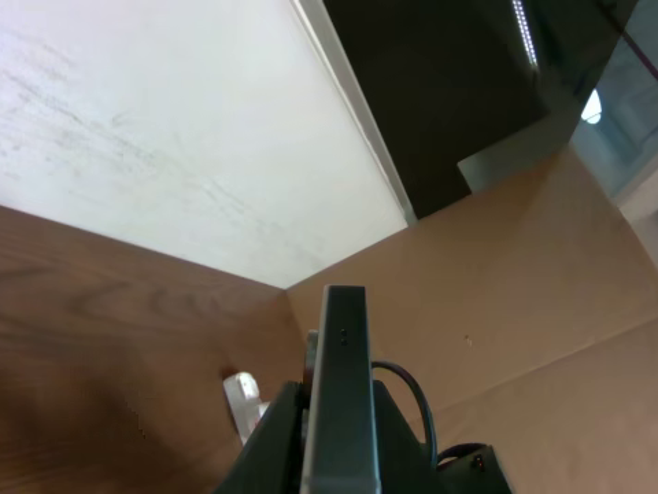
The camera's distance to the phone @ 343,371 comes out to 3.3 inches.
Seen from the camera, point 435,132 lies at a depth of 36.0 inches.
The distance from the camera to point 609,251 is 35.8 inches.
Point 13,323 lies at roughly 16.2 inches from the camera.
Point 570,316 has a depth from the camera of 35.6 inches.
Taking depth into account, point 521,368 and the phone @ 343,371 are 37.3 inches apart.
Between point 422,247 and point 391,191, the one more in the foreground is point 391,191.
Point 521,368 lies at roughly 35.9 inches from the camera.
